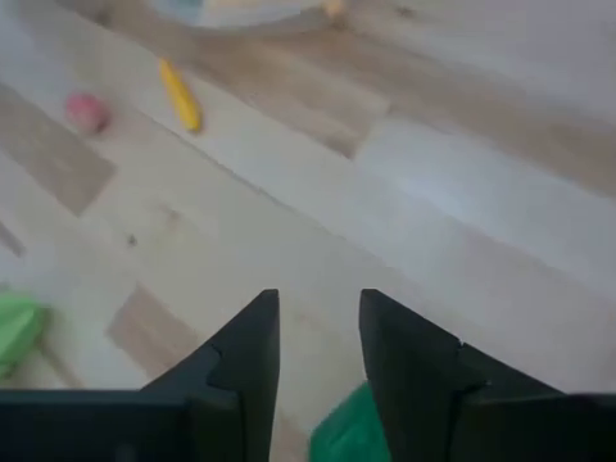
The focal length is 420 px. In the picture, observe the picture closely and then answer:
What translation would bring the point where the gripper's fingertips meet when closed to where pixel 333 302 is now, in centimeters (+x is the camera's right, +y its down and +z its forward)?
(1.0, 1.9, 12.2)

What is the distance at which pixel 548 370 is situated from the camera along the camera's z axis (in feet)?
0.656

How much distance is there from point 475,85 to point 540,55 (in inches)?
1.49

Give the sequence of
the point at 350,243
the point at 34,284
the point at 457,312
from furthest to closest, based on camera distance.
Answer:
the point at 34,284 > the point at 350,243 > the point at 457,312

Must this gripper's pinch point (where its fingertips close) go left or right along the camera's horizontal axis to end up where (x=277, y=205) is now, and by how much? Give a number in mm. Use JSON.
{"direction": "left", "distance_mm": 22}

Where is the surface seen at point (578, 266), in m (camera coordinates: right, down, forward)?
(0.130, 0.017, 0.209)

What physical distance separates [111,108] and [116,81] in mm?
24

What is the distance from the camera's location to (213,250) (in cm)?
25.6

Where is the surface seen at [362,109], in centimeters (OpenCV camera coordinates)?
(3.3, -7.4, 25.9)

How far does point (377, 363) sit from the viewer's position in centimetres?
9.2

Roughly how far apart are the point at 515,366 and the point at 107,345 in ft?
0.760

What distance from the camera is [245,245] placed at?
0.827 feet

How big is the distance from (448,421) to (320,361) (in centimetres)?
16.7

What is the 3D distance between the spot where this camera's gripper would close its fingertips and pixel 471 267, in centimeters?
13.7

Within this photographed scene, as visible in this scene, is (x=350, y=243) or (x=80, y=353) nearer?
(x=350, y=243)

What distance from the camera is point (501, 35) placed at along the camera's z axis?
0.827 feet

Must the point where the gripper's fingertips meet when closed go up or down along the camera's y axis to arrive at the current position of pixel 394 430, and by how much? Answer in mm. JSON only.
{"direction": "down", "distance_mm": 20}

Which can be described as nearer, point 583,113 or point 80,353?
point 583,113

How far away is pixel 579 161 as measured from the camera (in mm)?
223

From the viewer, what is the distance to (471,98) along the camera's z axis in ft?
0.804

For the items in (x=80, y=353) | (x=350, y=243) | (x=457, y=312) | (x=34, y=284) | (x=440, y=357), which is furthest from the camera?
(x=34, y=284)

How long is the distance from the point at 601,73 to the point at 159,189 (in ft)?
0.875

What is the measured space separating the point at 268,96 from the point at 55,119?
182mm

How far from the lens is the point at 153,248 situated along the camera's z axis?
0.267 m

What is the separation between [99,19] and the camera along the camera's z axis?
34.2cm

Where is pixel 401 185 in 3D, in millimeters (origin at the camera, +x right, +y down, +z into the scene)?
(52, -26, 240)

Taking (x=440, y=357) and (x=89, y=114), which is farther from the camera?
(x=89, y=114)
